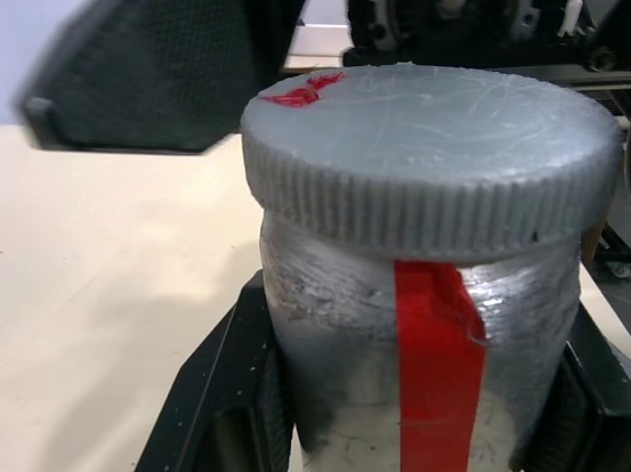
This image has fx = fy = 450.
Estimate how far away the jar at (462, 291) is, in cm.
6.2
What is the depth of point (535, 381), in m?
0.061
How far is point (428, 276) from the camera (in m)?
0.053
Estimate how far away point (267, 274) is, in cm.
6.4
